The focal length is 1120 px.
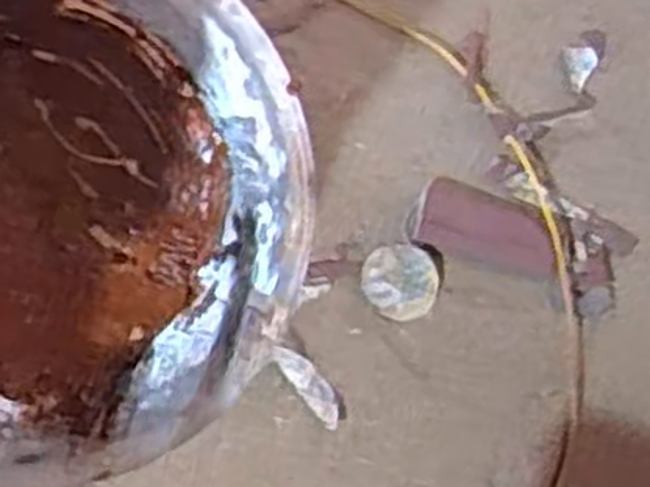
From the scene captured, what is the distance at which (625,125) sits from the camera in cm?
131.9

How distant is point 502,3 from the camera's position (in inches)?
53.38

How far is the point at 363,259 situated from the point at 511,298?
0.170 meters

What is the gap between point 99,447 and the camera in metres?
0.431

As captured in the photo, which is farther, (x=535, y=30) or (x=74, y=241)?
(x=535, y=30)

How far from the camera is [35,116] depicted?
45.6 cm

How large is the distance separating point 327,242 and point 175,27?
2.652ft

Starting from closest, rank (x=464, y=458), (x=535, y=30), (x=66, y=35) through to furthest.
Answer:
(x=66, y=35)
(x=464, y=458)
(x=535, y=30)

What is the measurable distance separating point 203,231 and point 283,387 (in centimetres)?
72.1

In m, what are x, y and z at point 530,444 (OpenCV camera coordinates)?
(0.219, 0.214, 1.184)

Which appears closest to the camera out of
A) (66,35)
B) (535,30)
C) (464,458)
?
(66,35)

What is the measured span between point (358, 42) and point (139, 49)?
2.881 ft

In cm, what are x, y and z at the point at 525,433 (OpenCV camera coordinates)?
(21.5, 20.3, 118.7)

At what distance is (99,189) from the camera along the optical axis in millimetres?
467

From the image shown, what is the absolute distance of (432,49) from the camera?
131.6 cm

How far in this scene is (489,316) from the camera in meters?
1.230

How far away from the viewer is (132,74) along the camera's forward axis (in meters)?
0.461

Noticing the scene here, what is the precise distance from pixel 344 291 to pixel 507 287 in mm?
181

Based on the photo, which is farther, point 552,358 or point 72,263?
point 552,358

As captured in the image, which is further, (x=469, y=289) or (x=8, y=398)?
(x=469, y=289)

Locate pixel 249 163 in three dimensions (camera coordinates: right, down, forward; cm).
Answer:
(-3.0, -3.2, 44.5)

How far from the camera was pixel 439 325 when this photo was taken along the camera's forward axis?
1224mm

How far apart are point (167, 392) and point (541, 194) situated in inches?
35.12
